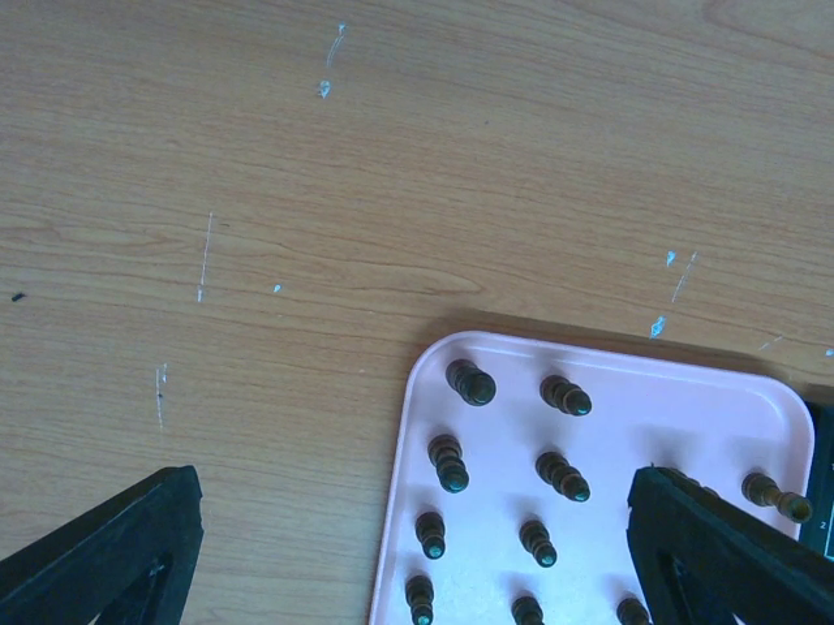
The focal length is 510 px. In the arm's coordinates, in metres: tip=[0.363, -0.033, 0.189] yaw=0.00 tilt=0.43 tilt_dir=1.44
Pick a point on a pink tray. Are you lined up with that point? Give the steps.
Pink tray: at (713, 423)
Going straight down, the gripper lands at: (395, 378)
Gap right in the picture: about 0.175 m
Gap up in the picture: about -0.027 m
Picture right, in the arm's axes = (cos(yaw), sin(yaw)) = (cos(0.00), sin(0.00)) = (1.000, 0.000)
Picture up, in the arm's axes = (-sin(yaw), cos(yaw)) = (0.000, 1.000)
Move = gap right * picture right + gap up * picture up = 0.175 * (1.000, 0.000) + (-0.027) * (0.000, 1.000) = (0.175, -0.027) m
Target = tip + move = (0.363, -0.033) + (0.175, -0.027) = (0.538, -0.060) m
Distance to move = sqrt(0.175^2 + (-0.027)^2) = 0.177 m
Lined up (within 0.02 m)? 0.177 >= 0.02, so no
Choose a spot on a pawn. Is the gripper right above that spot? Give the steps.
Pawn: at (430, 527)
Going straight down, the gripper lands at: (395, 378)
Gap right in the picture: about 0.018 m
Gap up in the picture: about -0.076 m
Picture right, in the arm's axes = (cos(yaw), sin(yaw)) = (cos(0.00), sin(0.00)) = (1.000, 0.000)
Picture up, in the arm's axes = (-sin(yaw), cos(yaw)) = (0.000, 1.000)
Move = gap right * picture right + gap up * picture up = 0.018 * (1.000, 0.000) + (-0.076) * (0.000, 1.000) = (0.018, -0.076) m
Target = tip + move = (0.363, -0.033) + (0.018, -0.076) = (0.381, -0.109) m
Distance to move = sqrt(0.018^2 + (-0.076)^2) = 0.078 m
Lined up (within 0.02 m)? 0.078 >= 0.02, so no
